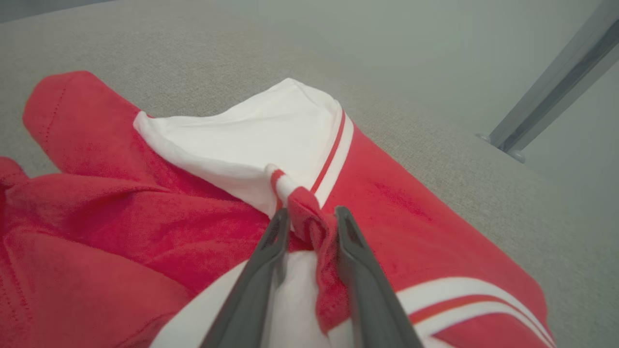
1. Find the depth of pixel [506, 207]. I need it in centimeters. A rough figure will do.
19
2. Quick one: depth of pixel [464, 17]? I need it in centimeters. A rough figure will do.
41
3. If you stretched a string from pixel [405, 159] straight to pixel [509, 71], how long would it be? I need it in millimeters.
393
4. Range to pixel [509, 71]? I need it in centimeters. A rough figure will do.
42
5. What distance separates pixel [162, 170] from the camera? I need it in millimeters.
137
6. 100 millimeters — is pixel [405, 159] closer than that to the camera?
No.
